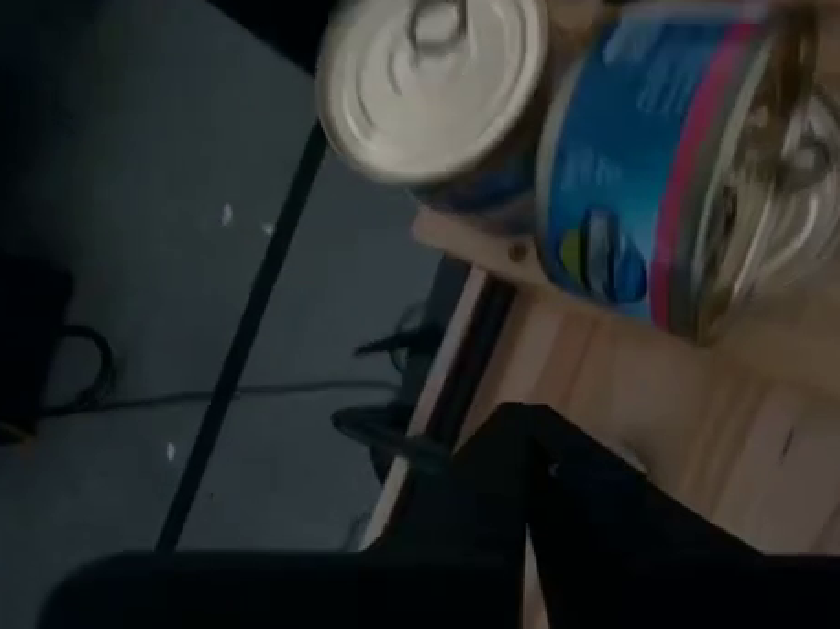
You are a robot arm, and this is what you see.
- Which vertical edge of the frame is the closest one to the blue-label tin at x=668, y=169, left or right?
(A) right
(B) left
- A
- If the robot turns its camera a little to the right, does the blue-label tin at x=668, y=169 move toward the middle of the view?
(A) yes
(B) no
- A
